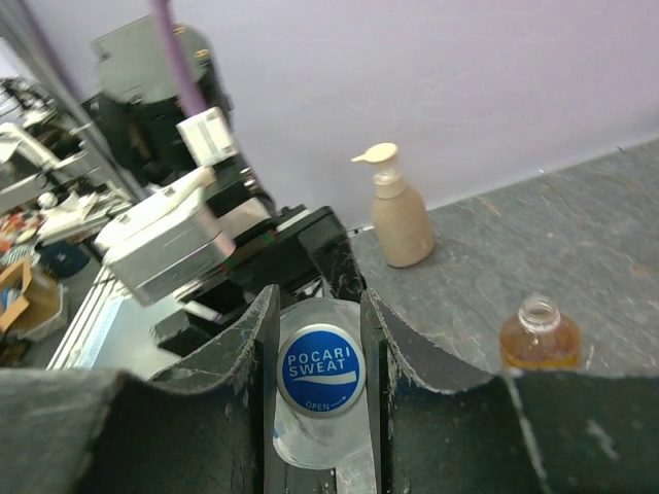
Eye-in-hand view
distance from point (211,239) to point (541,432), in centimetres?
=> 13.0 cm
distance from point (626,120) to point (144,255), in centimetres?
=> 90.3 cm
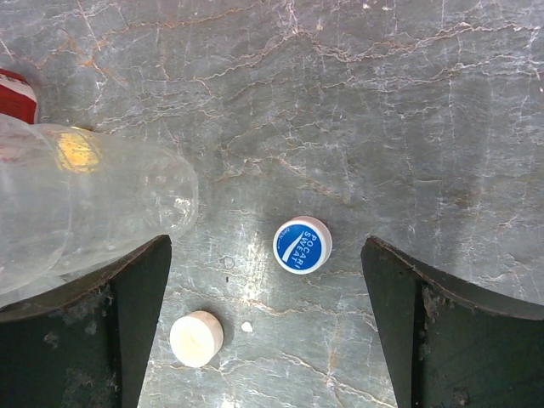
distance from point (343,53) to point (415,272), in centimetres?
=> 12.9 cm
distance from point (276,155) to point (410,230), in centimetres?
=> 8.4 cm
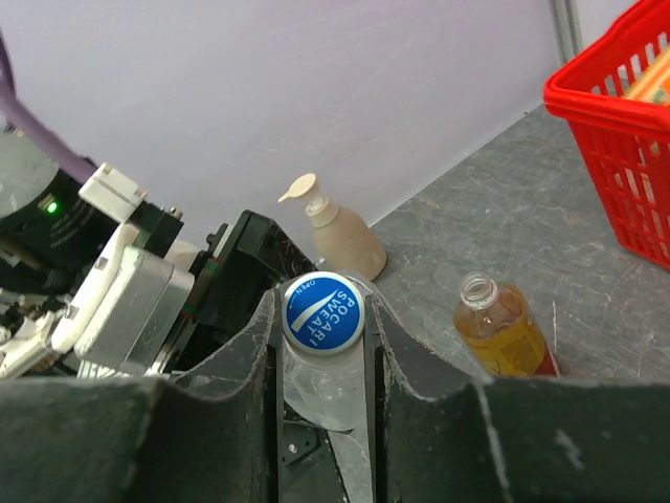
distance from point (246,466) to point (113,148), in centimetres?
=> 71.4 cm
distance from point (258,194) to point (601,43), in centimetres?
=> 55.9 cm
